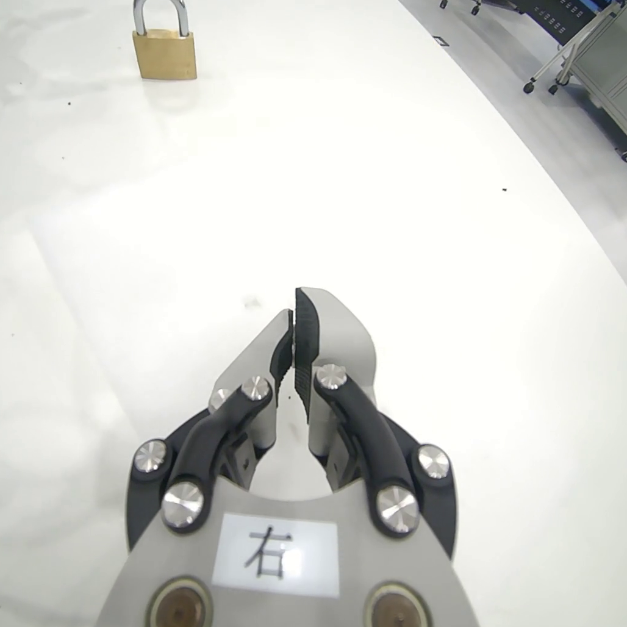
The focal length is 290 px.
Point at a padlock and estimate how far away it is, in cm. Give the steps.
Location: (165, 49)
Opposite edges: (133, 40), (194, 40)
Span in pixels = 194 - 133 = 61 px
Actual span ≈ 4.6 cm
Distance from the camera = focal length · actual span / span in pixels = 290 · 4.6 / 61 = 21.9 cm
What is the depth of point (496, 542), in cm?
15.0
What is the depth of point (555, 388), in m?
0.19
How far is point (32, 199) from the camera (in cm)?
18.3
